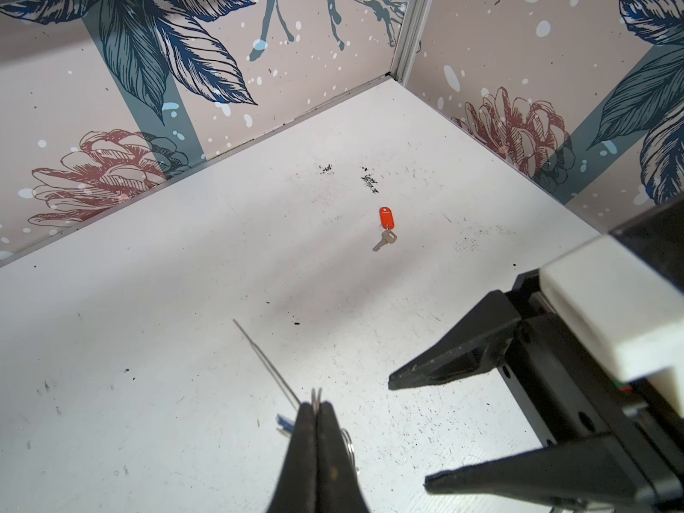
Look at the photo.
Q: which one is more distant the spot at pixel (493, 332) or the red tag @ (385, 219)
A: the red tag @ (385, 219)
Q: Which is further into the scene, the spot at pixel (395, 282) or the spot at pixel (590, 392)?
A: the spot at pixel (395, 282)
Q: Under 5 cm from the camera, the spot at pixel (585, 482)? (yes/no)
A: no
Q: Less than 90 cm between the lens and the spot at pixel (635, 96)? (yes/no)
A: yes
